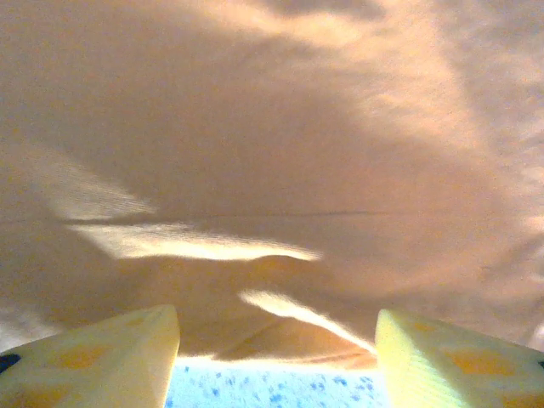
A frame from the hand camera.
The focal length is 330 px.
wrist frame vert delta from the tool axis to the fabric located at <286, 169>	Up 1.1 inches
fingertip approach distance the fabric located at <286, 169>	2.0 inches
